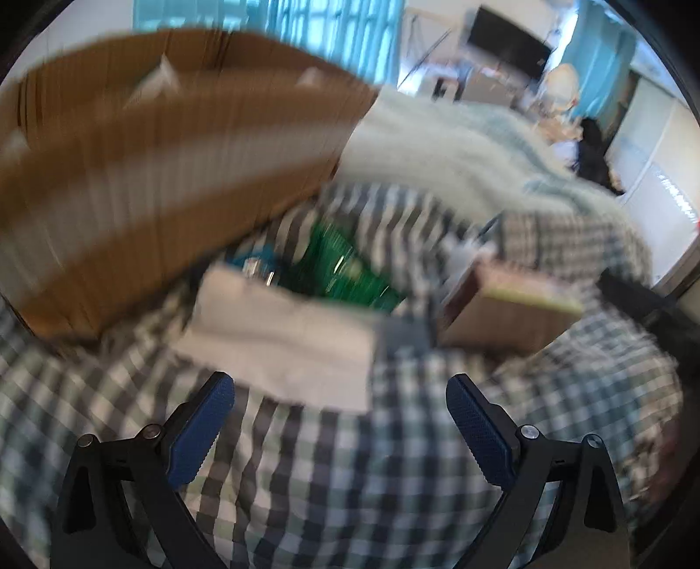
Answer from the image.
### Distance of the spot at (324, 151) from camera < 0.1 meters?
no

### depth from camera for the spot at (289, 459)
[m] A rough figure will do.
Close to 0.11 meters.

### Under 0.6 meters from the camera, the spot at (355, 134)?
yes

